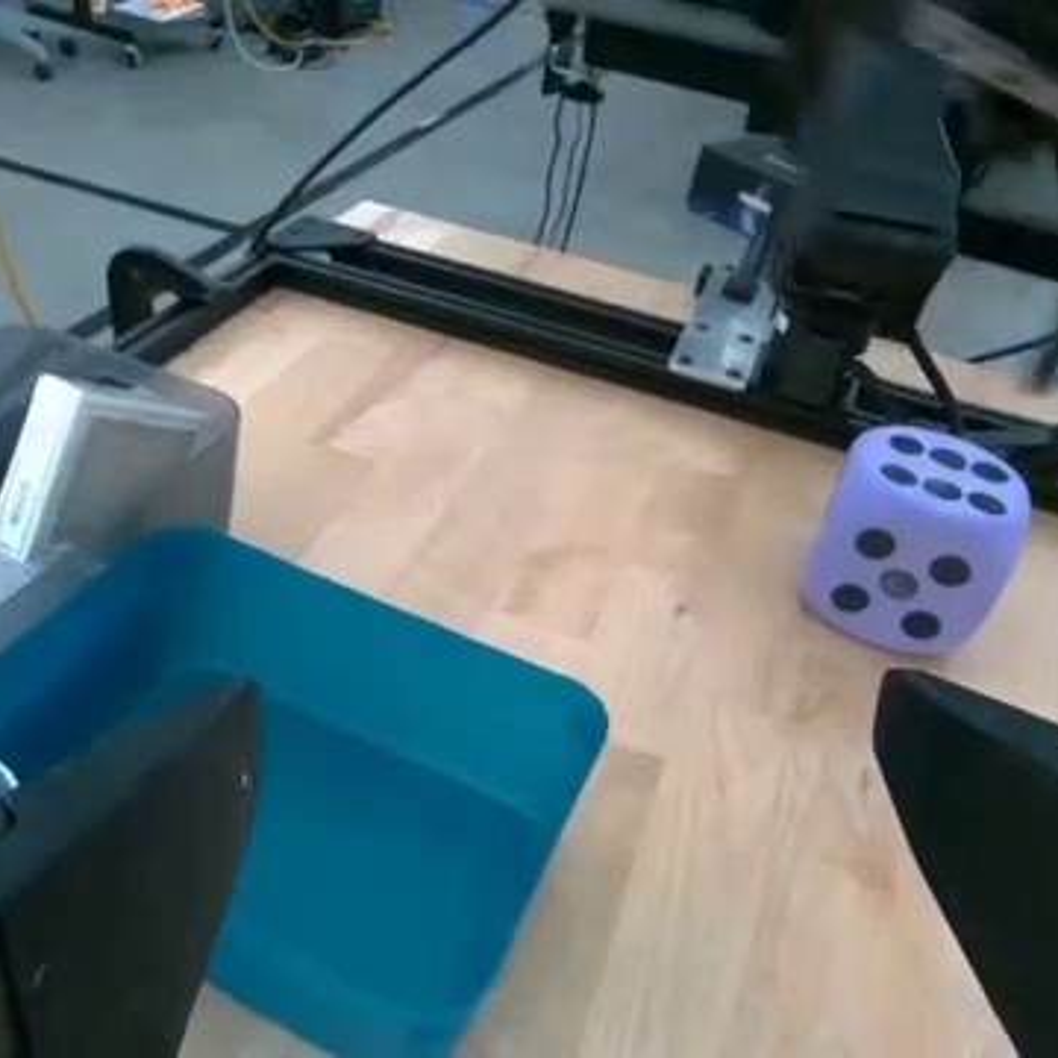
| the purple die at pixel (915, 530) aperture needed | 8.2 centimetres. |
